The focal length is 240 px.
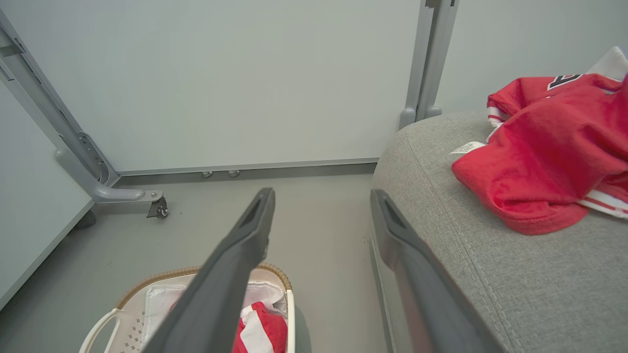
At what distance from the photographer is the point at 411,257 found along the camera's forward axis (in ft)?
0.240

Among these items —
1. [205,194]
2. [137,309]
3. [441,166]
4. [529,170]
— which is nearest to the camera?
[529,170]

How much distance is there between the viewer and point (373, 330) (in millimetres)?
458

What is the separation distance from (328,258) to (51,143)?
76.8 cm

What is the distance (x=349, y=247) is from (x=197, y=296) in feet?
1.878

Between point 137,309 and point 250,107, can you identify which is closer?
point 137,309

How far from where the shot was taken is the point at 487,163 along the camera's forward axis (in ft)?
0.723

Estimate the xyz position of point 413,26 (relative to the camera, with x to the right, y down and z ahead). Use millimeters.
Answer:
(225, -333, 529)

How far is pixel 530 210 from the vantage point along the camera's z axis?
0.196 metres

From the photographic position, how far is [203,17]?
520mm

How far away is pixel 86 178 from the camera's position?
2.180 ft

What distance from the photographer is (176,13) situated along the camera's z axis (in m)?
0.515

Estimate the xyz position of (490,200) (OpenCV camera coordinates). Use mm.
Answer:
(156, 22, 207)

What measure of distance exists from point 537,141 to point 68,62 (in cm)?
93.3

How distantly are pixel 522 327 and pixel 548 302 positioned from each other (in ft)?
0.086

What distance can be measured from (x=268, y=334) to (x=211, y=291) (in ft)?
1.173

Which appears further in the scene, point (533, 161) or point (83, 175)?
point (83, 175)

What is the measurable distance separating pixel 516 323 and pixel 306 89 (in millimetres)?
584

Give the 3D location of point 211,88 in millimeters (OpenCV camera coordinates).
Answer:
(-263, -228, 622)

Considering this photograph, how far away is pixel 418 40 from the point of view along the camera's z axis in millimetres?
547

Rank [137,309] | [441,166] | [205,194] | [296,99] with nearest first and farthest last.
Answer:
1. [441,166]
2. [137,309]
3. [296,99]
4. [205,194]

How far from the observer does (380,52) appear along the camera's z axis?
561 mm

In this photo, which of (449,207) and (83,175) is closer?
(449,207)
